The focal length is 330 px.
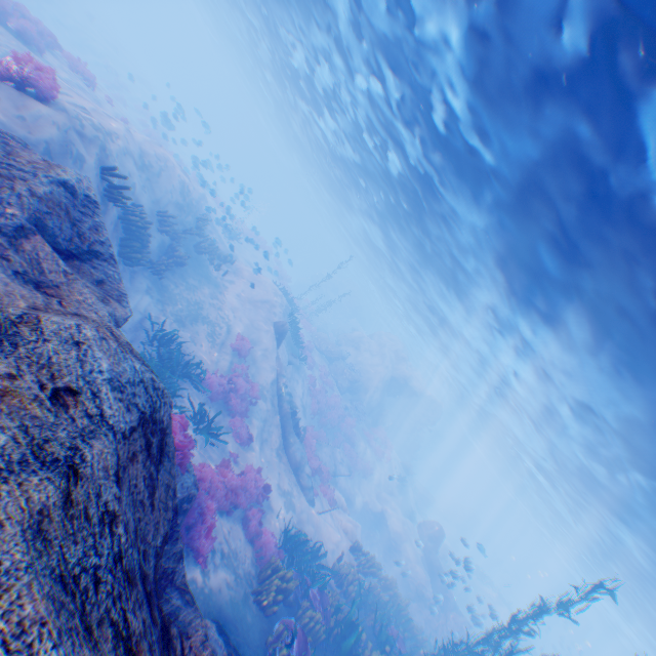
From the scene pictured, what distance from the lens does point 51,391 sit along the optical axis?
97.7 inches

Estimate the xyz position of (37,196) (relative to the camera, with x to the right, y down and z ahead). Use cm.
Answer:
(-397, -180, 448)

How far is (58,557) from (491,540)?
71.9m

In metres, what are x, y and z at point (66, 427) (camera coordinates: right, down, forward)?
(-1.88, 0.72, 2.35)

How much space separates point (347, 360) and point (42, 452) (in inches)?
1258

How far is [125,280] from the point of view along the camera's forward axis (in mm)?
11695

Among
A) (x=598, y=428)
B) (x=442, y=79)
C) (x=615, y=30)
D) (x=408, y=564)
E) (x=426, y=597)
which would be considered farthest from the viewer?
(x=408, y=564)

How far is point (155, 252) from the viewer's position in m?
14.4

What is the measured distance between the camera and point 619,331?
9648 millimetres

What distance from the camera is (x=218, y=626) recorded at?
19.8 feet

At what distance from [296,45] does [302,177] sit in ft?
129

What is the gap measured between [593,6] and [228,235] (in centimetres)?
2575

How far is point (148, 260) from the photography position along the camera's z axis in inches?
530

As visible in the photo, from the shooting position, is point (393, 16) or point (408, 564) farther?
point (408, 564)

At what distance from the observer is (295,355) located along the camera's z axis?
22172mm

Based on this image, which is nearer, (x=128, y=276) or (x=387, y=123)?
(x=128, y=276)

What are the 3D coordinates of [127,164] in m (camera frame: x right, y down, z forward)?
(-7.19, -5.86, 11.77)

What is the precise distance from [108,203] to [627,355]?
52.7ft

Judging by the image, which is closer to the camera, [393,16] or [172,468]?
[172,468]

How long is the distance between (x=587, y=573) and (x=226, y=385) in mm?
46873

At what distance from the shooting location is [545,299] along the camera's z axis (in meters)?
12.1

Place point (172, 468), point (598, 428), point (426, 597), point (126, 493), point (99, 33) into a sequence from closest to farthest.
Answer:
point (126, 493) → point (172, 468) → point (598, 428) → point (426, 597) → point (99, 33)

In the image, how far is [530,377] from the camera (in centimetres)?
1789
